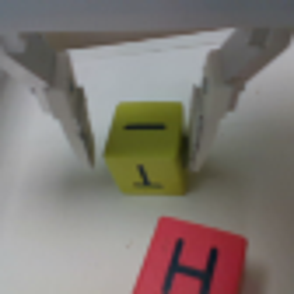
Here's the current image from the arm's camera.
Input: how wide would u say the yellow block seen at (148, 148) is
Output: approximately 0.037 m
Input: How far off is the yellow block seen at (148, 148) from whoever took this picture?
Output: approximately 0.183 m
